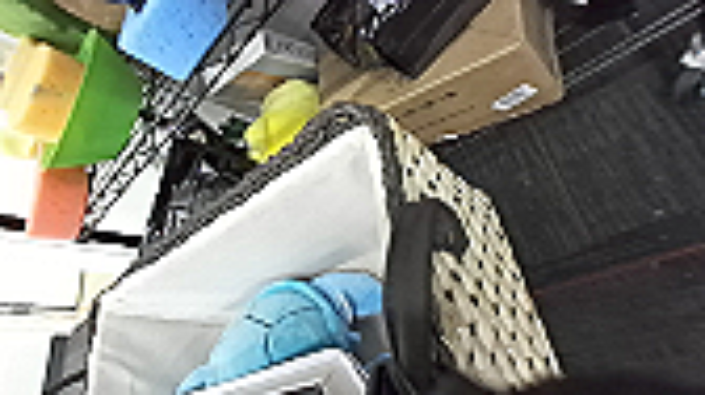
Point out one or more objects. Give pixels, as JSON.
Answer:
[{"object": "basket", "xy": [472, 296]}]

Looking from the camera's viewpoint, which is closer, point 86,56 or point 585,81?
point 86,56

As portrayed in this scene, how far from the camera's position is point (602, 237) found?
0.590 m

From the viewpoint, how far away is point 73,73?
17.48 inches

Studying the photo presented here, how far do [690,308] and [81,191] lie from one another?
90.8 cm

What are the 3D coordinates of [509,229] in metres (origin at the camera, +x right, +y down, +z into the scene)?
(0.319, 0.054, 0.697)

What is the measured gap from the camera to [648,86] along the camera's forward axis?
59.3 centimetres

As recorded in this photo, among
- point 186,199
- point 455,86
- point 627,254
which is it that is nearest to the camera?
point 455,86

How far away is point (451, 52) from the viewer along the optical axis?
0.468 meters

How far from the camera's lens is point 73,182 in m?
0.569

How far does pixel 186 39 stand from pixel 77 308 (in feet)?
10.009

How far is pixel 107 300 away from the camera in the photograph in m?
0.391

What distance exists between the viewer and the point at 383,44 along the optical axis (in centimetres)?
45.0

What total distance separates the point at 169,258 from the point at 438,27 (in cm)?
40.4

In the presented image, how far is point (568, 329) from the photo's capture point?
23.31 inches

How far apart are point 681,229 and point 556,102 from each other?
0.962 feet

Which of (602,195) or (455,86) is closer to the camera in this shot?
(455,86)

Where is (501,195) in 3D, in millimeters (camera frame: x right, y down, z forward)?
(315, -11, 725)
